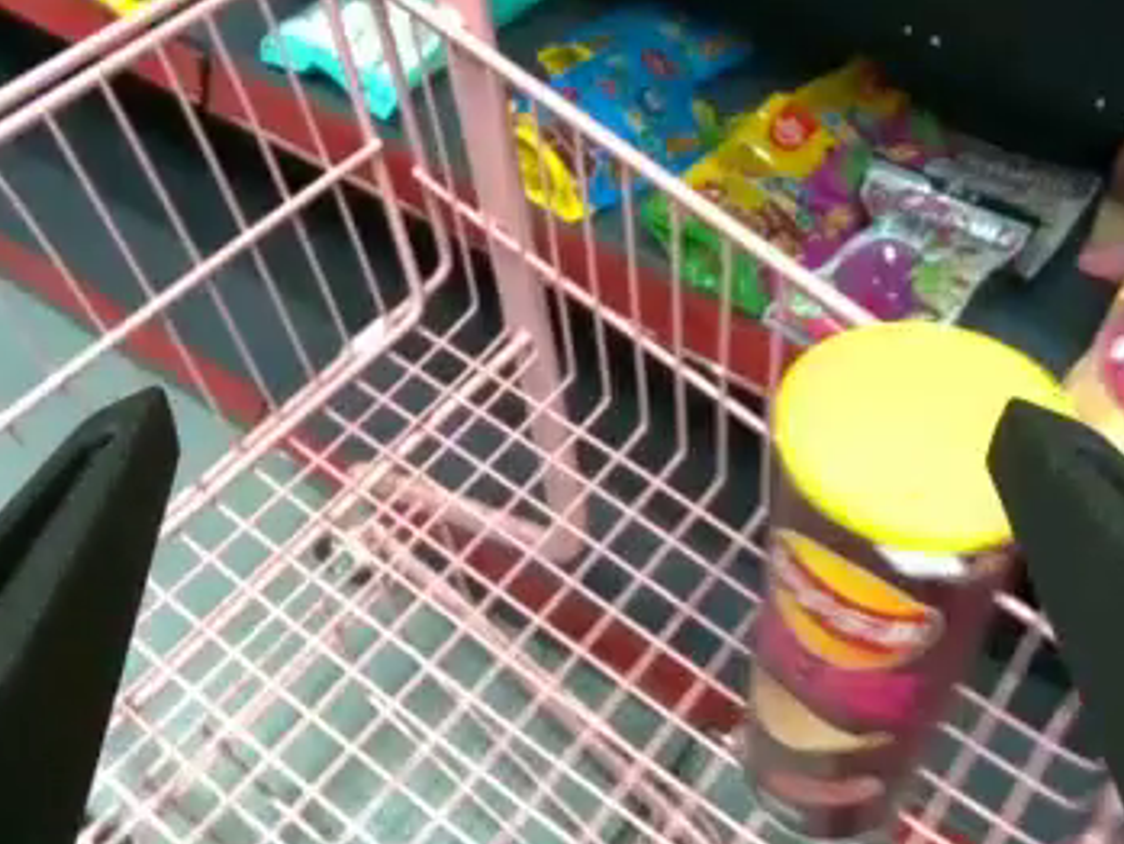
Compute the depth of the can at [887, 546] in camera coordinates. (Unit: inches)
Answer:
I'd say 9.3 in.
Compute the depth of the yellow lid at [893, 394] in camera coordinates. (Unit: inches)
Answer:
I'd say 10.0 in.
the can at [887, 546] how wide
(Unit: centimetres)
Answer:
About 5.6 cm across.
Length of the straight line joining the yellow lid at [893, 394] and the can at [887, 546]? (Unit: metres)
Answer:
I'd say 0.040 m.
